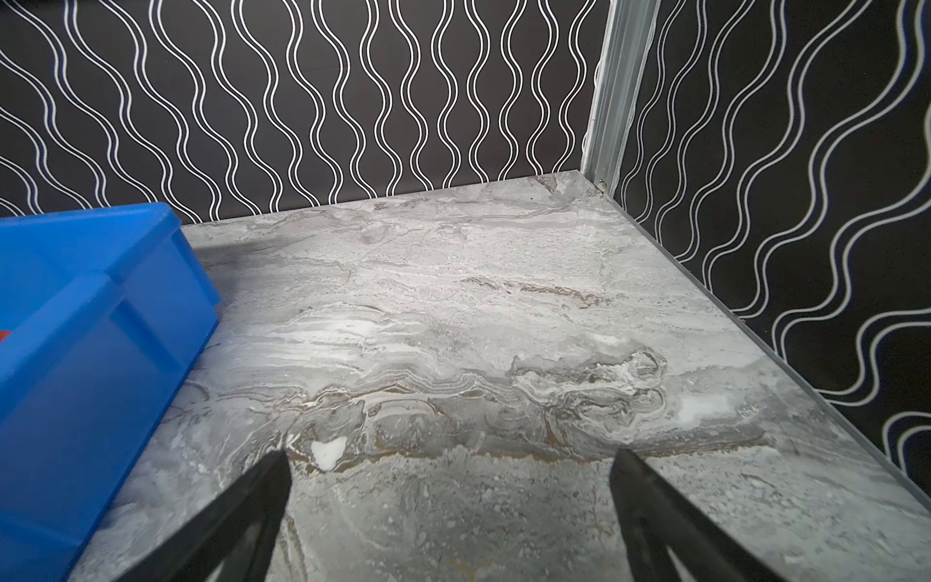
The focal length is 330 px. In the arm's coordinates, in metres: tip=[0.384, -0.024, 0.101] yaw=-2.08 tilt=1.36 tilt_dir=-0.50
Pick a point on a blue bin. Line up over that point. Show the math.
Blue bin: at (108, 294)
Spot straight below the gripper: (460, 560)
Offset right in the picture ≈ -0.174 m
Offset up in the picture ≈ 0.088 m
Picture right, in the arm's axes = (cos(yaw), sin(yaw)) = (cos(-2.08), sin(-2.08)) = (-0.487, -0.873)
Picture up, in the arm's axes = (-sin(yaw), cos(yaw)) = (0.873, -0.487)
Move = offset right × picture right + offset up × picture up = -0.174 × (-0.487, -0.873) + 0.088 × (0.873, -0.487) = (0.162, 0.109) m
Target = tip + move = (0.384, -0.024) + (0.162, 0.109) = (0.546, 0.085) m
Length of the move = √(0.162² + 0.109²) = 0.195 m
Lined up before moving (within 0.02 m)? 0.195 ≥ 0.02, so no
